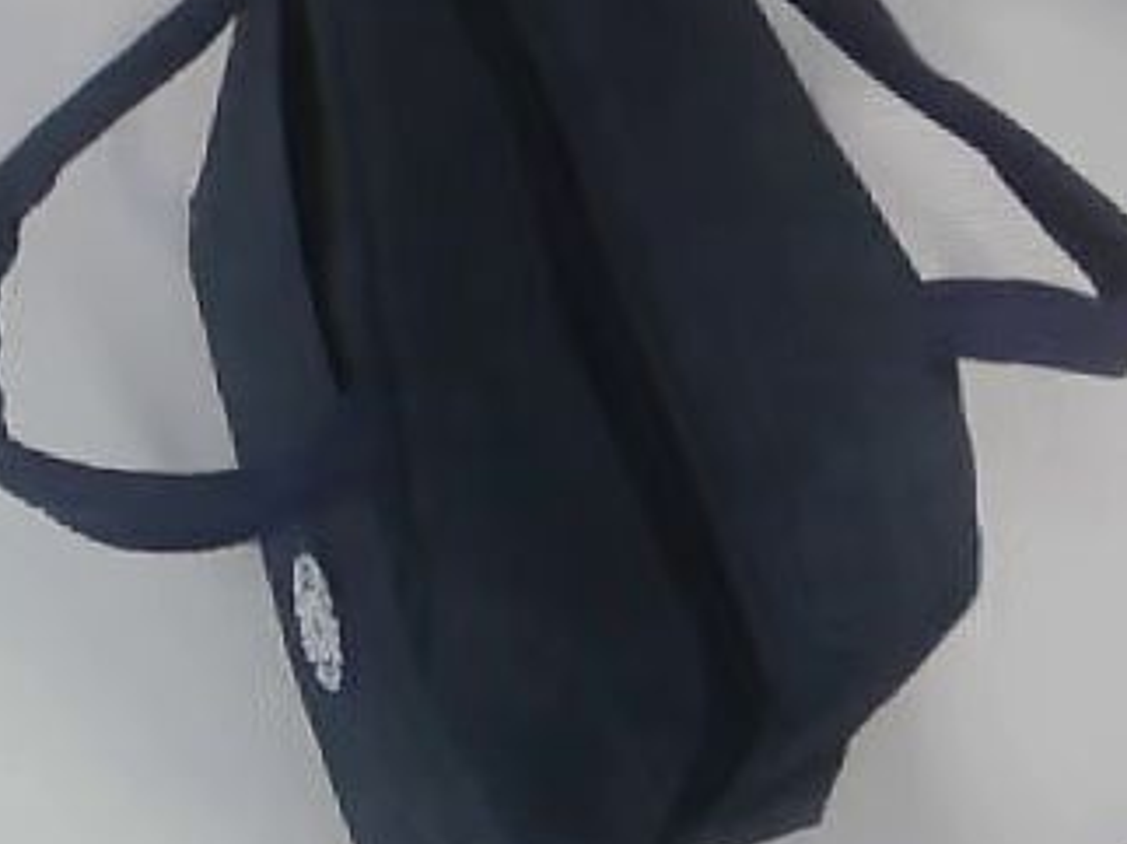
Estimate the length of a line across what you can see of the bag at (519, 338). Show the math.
Real span ≈ 19.3 cm
Endpoints: (177, 9), (886, 691)
Span in pixels = √((886 − 177)² + (691 − 9)²) = 984 px
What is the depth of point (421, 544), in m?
0.301
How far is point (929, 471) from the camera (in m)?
0.305
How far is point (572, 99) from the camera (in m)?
0.316
